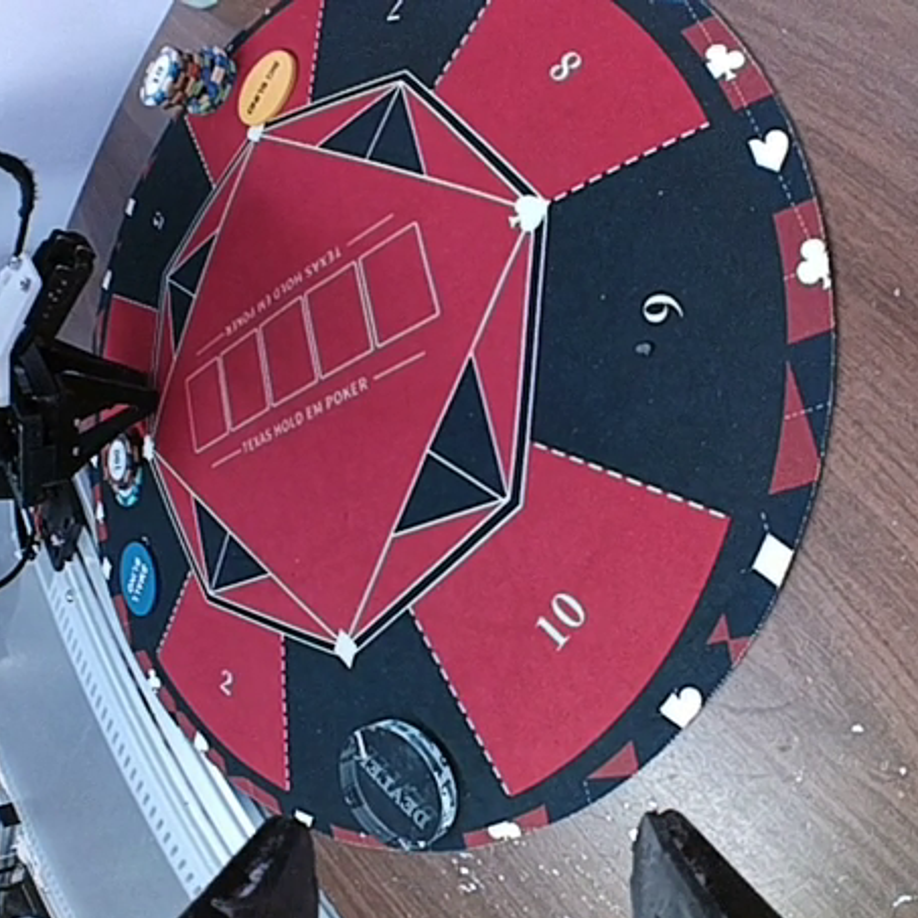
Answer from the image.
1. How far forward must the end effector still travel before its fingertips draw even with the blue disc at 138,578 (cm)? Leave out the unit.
29.3
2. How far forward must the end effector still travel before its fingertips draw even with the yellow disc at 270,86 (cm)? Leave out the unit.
34.0
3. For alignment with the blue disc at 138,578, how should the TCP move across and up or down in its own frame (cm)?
21.3 to the left and 13.6 down
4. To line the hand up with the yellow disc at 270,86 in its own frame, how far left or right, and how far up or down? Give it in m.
0.111 to the left and 0.160 up
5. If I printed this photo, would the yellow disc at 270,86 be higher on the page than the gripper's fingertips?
yes
